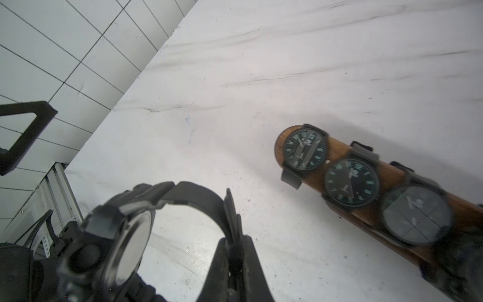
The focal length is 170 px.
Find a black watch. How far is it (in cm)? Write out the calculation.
Location: (306, 152)
Endpoints: (282, 173), (324, 131)
Size in pixels = sqrt((324 - 282)^2 + (173 - 131)^2) = 59 px
True size ≈ 5.7 cm
Distance = focal length * true size / size in pixels = 170 * 5.7 / 59 = 16.4 cm
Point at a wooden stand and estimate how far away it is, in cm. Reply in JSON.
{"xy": [390, 173], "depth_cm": 13.9}
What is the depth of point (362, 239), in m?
0.197
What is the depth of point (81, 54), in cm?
40.5
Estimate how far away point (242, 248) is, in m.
0.081
